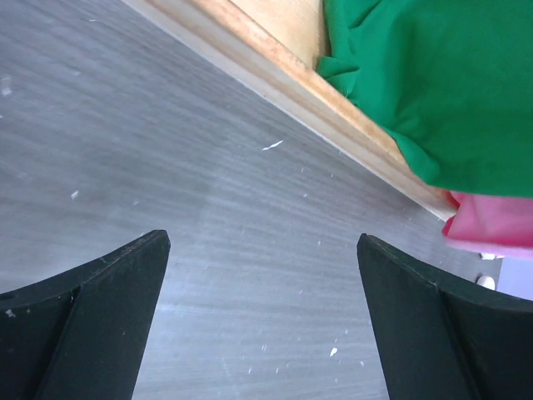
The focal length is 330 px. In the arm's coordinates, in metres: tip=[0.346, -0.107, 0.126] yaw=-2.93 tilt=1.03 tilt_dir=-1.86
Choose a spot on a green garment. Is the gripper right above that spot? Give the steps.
Green garment: pixel (437, 70)
Spot straight below the gripper: (168, 220)
Gap right in the picture ≈ 0.226 m
Gap up in the picture ≈ 0.137 m
Picture right, in the arm's axes = (cos(yaw), sin(yaw)) = (cos(-2.93), sin(-2.93)) = (-0.978, -0.210)
Picture up, in the arm's axes = (-sin(yaw), cos(yaw)) = (0.210, -0.978)
Move = gap right × picture right + gap up × picture up = 0.226 × (-0.978, -0.210) + 0.137 × (0.210, -0.978) = (-0.192, -0.181) m
Target = tip + move = (0.346, -0.107) + (-0.192, -0.181) = (0.154, -0.288) m
Length of the move = √((-0.192)² + (-0.181)²) = 0.264 m
Lined up (within 0.02 m)? 0.264 ≥ 0.02, so no
